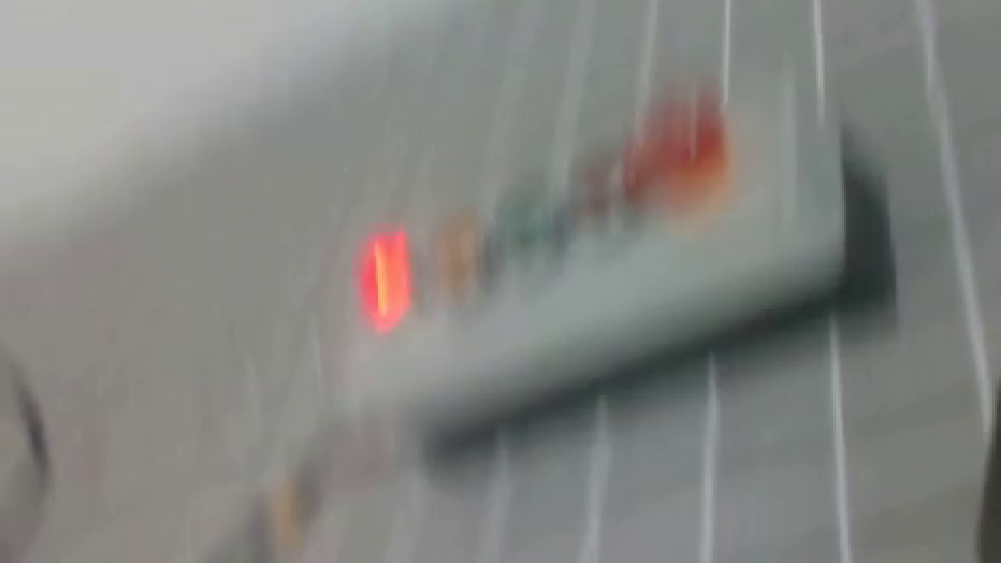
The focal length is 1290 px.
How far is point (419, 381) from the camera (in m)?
0.481
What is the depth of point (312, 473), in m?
0.576
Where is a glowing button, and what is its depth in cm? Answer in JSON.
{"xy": [383, 276], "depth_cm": 48.7}
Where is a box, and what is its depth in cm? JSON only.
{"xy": [647, 301], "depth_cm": 43.6}
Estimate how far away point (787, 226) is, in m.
0.402
